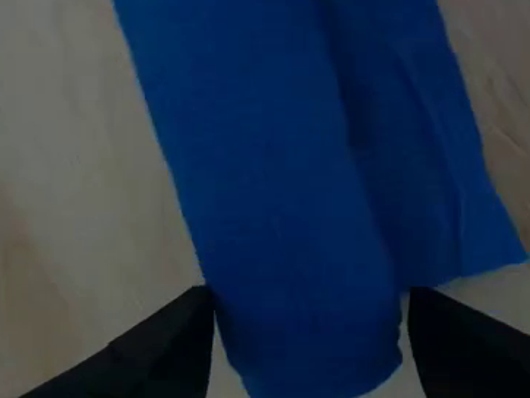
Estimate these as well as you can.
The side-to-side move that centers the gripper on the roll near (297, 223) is 0.004 meters to the left.
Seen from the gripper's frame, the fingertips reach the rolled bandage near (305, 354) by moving 0.003 meters to the left, 0.002 meters down and 0.015 meters back.
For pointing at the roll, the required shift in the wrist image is up.
